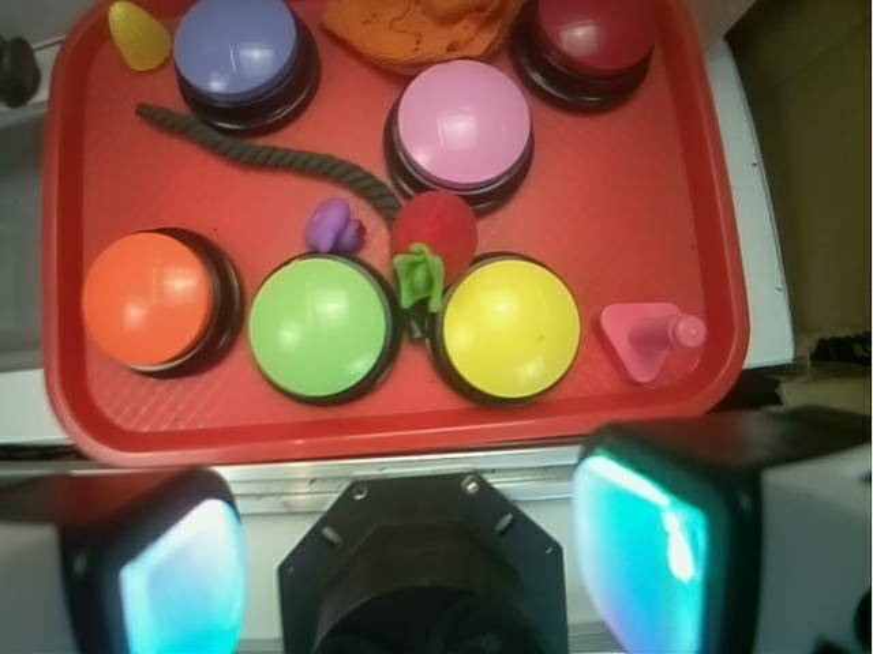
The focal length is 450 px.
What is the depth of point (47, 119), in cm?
25.9
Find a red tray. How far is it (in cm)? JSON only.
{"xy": [622, 207], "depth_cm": 26.9}
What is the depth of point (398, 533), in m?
0.218
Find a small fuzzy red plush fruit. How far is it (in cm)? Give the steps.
Pixel: (434, 218)
Opposite edges: (399, 211), (474, 254)
Size in the image = √((474 − 399)² + (254 − 211)²) = 86 px
Real size ≈ 4.3 cm
Depth = focal length × real size / size in the image = 450 × 4.3 / 86 = 22.5 cm
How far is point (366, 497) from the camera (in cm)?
23.7
